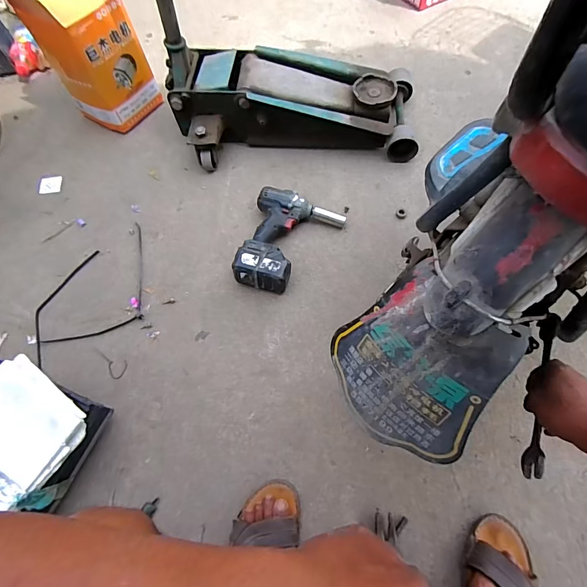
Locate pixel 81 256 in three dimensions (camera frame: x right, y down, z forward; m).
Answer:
(-0.461, -0.080, 0.802)

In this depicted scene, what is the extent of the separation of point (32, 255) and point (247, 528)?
0.71m

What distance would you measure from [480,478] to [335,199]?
632 millimetres

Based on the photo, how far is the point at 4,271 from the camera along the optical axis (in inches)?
31.10

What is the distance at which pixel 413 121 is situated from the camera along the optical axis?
3.077 feet

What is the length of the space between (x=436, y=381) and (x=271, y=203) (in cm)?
53.1

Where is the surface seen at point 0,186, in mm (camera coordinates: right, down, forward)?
(-710, -261, 900)

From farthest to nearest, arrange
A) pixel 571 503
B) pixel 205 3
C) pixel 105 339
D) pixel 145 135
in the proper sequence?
pixel 205 3 > pixel 145 135 > pixel 105 339 > pixel 571 503

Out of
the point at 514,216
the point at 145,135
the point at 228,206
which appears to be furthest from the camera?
the point at 145,135

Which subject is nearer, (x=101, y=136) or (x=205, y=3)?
(x=101, y=136)

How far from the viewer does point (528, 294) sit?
34.0cm

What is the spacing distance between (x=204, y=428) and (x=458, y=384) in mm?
456

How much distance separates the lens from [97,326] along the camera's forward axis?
73.6cm

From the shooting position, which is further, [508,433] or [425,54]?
[425,54]

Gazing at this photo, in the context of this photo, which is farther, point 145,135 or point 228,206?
point 145,135

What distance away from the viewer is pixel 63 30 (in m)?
0.72

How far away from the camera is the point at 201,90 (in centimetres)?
81.0

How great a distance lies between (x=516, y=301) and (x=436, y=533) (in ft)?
1.47

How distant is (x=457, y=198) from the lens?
38.9 cm

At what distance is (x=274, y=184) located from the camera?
0.88 meters

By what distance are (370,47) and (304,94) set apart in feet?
1.26

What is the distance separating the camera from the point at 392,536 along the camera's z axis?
563mm

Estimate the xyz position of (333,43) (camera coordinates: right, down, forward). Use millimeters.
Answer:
(121, -740, 1058)
